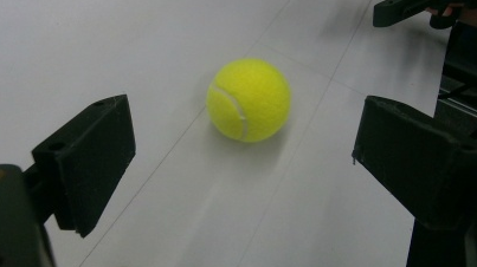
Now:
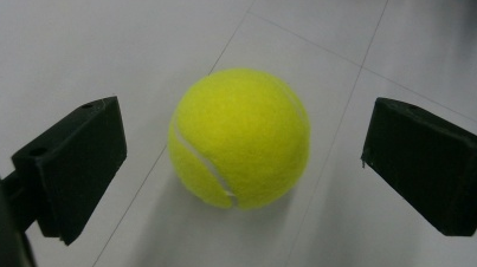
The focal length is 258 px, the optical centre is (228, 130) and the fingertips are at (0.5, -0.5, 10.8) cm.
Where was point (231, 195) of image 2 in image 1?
[243, 118]
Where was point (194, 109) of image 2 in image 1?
[225, 72]
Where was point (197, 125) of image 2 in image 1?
[227, 80]
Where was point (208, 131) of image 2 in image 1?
[234, 81]
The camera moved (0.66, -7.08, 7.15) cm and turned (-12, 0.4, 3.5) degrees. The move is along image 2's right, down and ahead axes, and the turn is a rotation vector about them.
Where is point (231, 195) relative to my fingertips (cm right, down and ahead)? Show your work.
Match in image 1: (243, 118)
Lens distortion: small
With the camera's turn undone = (243, 118) rotated by (12, -0.4, -3.5) degrees = (239, 62)
Shift in y = 62 - 195 = -133 px
Pixels from centre = 62 - 130 = -68 px
Depth = (focal length * move down - pixels from centre * move ahead) / shift = (258 * (-7.08) - (-68) * 7.15) / (-133) = (-1826.64 - (-486.2)) / (-133) = -1340.44 / (-133) = 10.1 cm
Right of the camera = (x - centre x) * depth / focal length = (231 - 228) * 10.1 / 258 = 0.1 cm
Down from the camera = (y - centre y) * depth / focal length = (195 - 130) * 10.1 / 258 = 2.5 cm
Offset = (right, down, depth) - fingertips = (0.1, 2.5, 10.1) - (0.5, -0.5, 10.8) = (-0.4, 3.0, -0.7) cm
If I closed now, would that point be between the fingertips? no
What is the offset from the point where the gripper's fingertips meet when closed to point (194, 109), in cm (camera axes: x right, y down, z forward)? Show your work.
Match in image 1: (225, 72)
Lens distortion: small
With the camera's turn undone = (225, 72) rotated by (12, -0.4, -3.5) degrees = (217, 12)
Shift in y = 12 - 109 = -97 px
Pixels from centre = 12 - 130 = -118 px
Depth = (focal length * move down - pixels from centre * move ahead) / shift = (258 * (-7.08) - (-118) * 7.15) / (-97) = (-1826.64 - (-843.7)) / (-97) = -982.94 / (-97) = 10.1 cm
Right of the camera = (x - centre x) * depth / focal length = (194 - 228) * 10.1 / 258 = -1.3 cm
Down from the camera = (y - centre y) * depth / focal length = (109 - 130) * 10.1 / 258 = -0.8 cm
Offset = (right, down, depth) - fingertips = (-1.3, -0.8, 10.1) - (0.5, -0.5, 10.8) = (-1.8, -0.3, -0.7) cm
If I closed now, would that point be between the fingertips? yes
